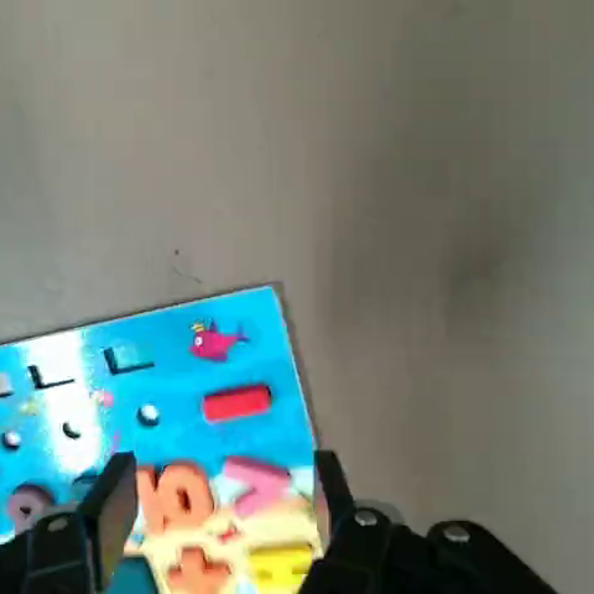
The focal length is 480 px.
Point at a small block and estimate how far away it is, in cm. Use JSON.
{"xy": [229, 405], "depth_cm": 24.1}
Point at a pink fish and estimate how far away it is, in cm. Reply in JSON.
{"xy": [212, 345], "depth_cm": 23.9}
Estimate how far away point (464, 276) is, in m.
0.22
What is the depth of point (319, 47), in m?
0.21
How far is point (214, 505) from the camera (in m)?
0.26
